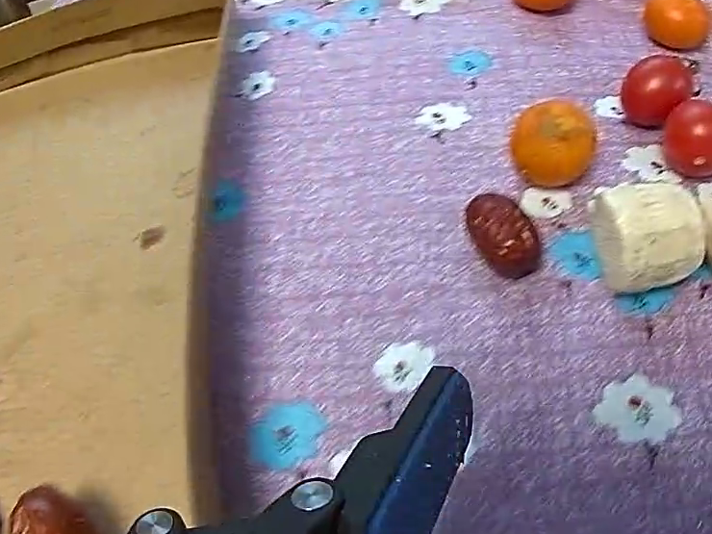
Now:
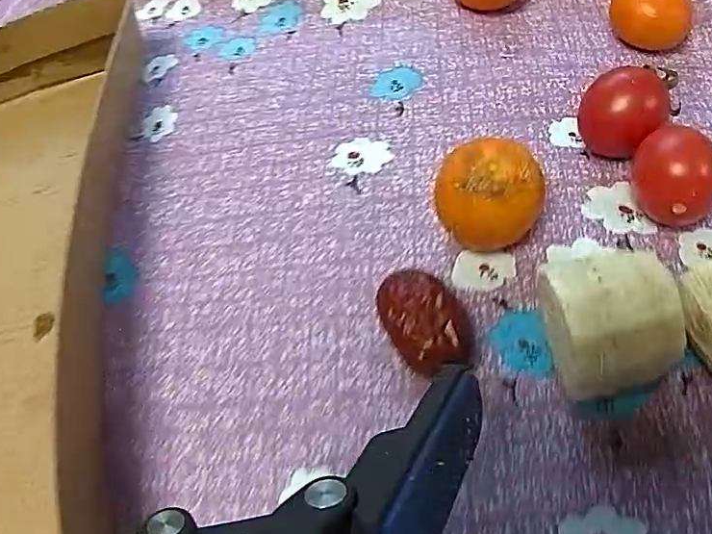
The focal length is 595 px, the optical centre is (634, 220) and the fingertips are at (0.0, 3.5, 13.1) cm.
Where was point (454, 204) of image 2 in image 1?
[527, 147]
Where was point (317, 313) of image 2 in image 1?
[410, 228]
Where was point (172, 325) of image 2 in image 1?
[280, 237]
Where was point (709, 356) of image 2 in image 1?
out of view
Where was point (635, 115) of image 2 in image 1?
[665, 93]
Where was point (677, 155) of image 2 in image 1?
[699, 120]
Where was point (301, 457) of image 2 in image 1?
[395, 334]
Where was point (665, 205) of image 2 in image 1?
[688, 159]
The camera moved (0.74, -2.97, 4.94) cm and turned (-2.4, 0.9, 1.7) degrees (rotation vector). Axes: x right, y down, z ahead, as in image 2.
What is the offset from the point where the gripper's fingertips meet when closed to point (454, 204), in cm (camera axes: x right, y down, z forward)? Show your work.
Same point in image 1: (527, 147)
Lens distortion: small
Without the rotation = (527, 147) rotated by (2.4, -0.9, -1.7) degrees = (514, 125)
Shift in y = 125 - 204 = -79 px
Pixels from centre = 125 - 220 = -95 px
Depth = (focal length · move down - pixels from centre · move ahead) / shift = (595 · (-2.97) - (-95) · 4.94) / (-79) = (-1767.15 - (-469.3)) / (-79) = -1297.85 / (-79) = 16.4 cm
Right of the camera ≈ -5.2 cm
Down from the camera ≈ -0.5 cm
From the fingertips = (right, down, depth) - fingertips = (-5.2, -0.5, 16.4) - (0.0, 3.5, 13.1) = (-5.2, -4.0, 3.3) cm
Would the fingertips close on that exact spot? no
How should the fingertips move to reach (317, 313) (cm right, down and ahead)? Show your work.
Same point in image 1: (410, 228)
Lens distortion: too large to triangulate
Estimated depth ≈ 15.1 cm
Right of the camera ≈ -9.1 cm
Down from the camera ≈ 2.6 cm
From the fingertips = (right, down, depth) - fingertips = (-9.1, 2.6, 15.1) - (0.0, 3.5, 13.1) = (-9.1, -0.9, 2.0) cm
Would the fingertips close on that exact spot? no
